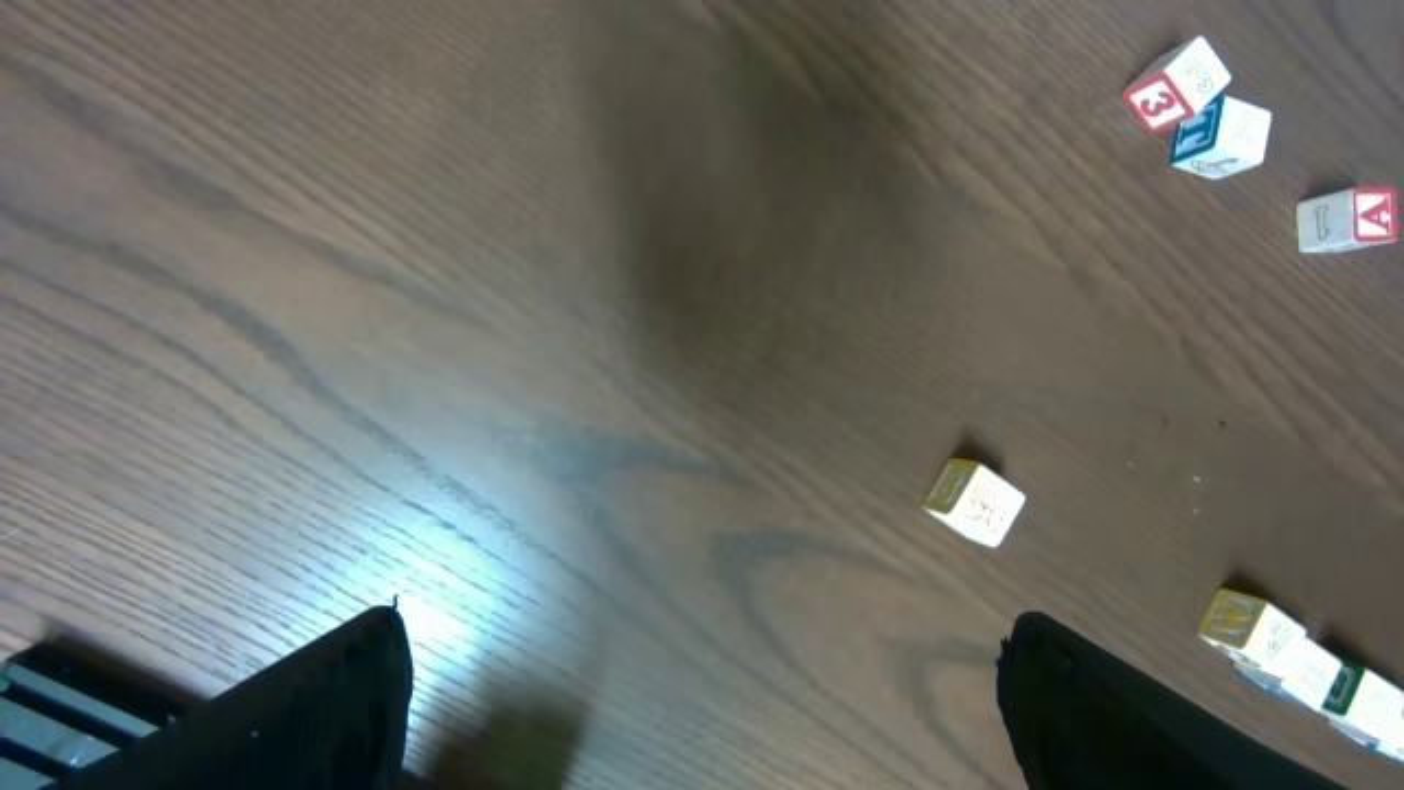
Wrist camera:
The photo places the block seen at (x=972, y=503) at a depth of 34.0 centimetres.
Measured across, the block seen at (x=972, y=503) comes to 3.7 centimetres.
